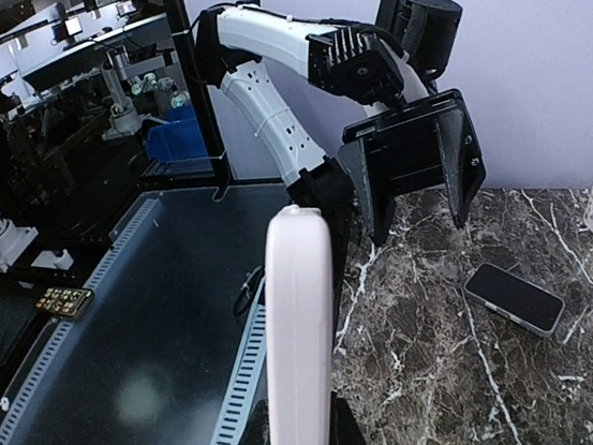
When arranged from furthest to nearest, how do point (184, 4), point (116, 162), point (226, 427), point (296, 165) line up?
point (116, 162), point (184, 4), point (296, 165), point (226, 427)

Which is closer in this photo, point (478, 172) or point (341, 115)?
point (478, 172)

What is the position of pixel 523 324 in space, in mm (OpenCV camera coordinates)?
(306, 136, 417)

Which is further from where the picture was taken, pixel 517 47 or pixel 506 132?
pixel 506 132

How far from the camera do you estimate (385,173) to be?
288 millimetres

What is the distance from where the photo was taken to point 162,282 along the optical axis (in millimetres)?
613

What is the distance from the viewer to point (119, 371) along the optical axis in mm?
473

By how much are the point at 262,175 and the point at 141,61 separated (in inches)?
15.74

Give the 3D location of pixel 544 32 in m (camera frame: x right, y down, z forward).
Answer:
(0.451, -0.349, 0.504)

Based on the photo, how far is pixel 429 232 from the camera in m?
0.604

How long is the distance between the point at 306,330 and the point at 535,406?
43.4cm

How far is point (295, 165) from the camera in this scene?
512 mm

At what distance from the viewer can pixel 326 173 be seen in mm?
527

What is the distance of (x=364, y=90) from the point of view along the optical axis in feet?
0.745

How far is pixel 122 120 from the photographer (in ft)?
3.847

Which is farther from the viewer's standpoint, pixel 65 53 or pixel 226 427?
pixel 65 53

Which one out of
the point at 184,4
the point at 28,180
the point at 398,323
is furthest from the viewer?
the point at 28,180

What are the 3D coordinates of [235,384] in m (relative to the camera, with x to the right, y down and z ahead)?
(-0.079, 0.208, 0.439)

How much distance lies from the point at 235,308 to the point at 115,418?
0.802ft

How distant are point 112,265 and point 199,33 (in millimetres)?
474

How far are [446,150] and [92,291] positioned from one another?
64.5 cm

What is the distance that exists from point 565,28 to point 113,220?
1043 mm

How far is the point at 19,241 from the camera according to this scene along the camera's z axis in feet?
2.443
